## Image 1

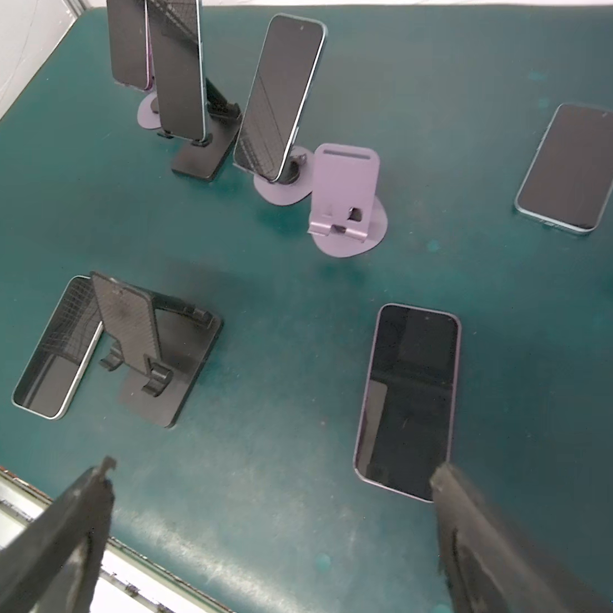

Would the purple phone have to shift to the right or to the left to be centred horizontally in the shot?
left
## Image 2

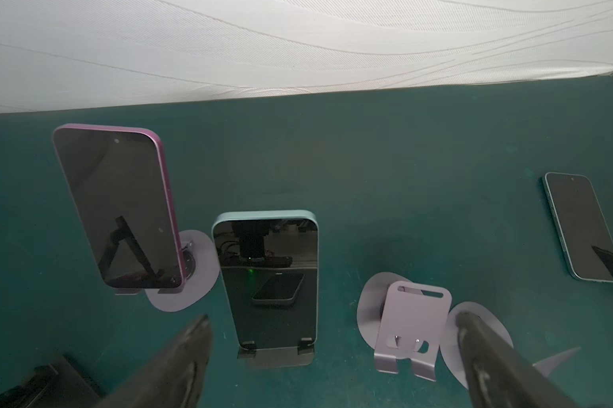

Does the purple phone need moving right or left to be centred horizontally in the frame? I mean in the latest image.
right
